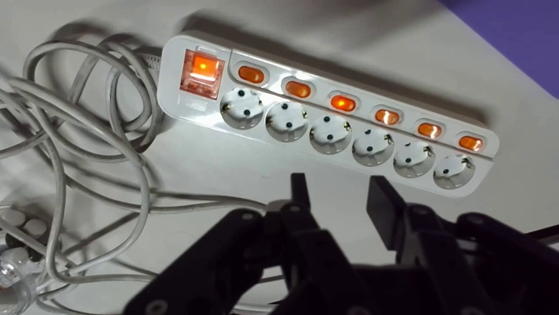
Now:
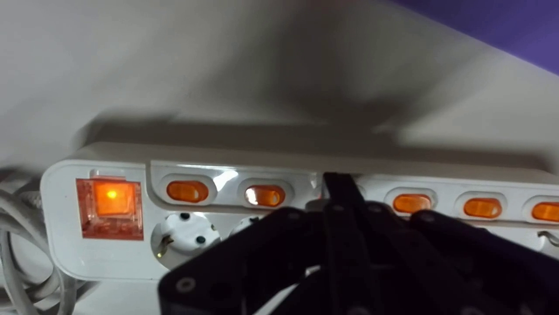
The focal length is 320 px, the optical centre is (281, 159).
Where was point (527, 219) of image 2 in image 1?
[455, 145]
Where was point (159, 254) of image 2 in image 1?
[222, 113]
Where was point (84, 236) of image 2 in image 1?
[180, 88]
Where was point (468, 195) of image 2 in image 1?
[423, 120]
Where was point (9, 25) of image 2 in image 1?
out of view
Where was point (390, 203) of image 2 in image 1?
[374, 114]
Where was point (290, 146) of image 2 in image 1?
[319, 64]
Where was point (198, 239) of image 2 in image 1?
[245, 111]
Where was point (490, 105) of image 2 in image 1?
[458, 67]
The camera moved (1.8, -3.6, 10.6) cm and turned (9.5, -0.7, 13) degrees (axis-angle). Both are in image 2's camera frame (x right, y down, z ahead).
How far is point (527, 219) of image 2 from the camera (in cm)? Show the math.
Same point in image 1: (455, 145)
Lens distortion: small
Without the rotation = (455, 145) rotated by (-9.5, 0.7, -13) degrees = (458, 158)
Shift in x = 458 - 527 = -69 px
Pixels from centre = 458 - 281 = 177 px
Depth = (focal length * move right - pixels from centre * move ahead) / shift = (320 * 1.8 - 177 * 10.6) / (-69) = (576 - 1876.2) / (-69) = -1300.2 / (-69) = 18.8 cm
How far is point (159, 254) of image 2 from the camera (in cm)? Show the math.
Same point in image 1: (222, 113)
Lens distortion: small
Without the rotation = (222, 113) rotated by (-9.5, 0.7, -13) degrees = (224, 180)
Shift in y = 180 - 254 = -74 px
Pixels from centre = 180 - 159 = 21 px
Depth = (focal length * move down - pixels from centre * move ahead) / shift = (320 * (-3.6) - 21 * 10.6) / (-74) = (-1152 - 222.6) / (-74) = -1374.6 / (-74) = 18.6 cm
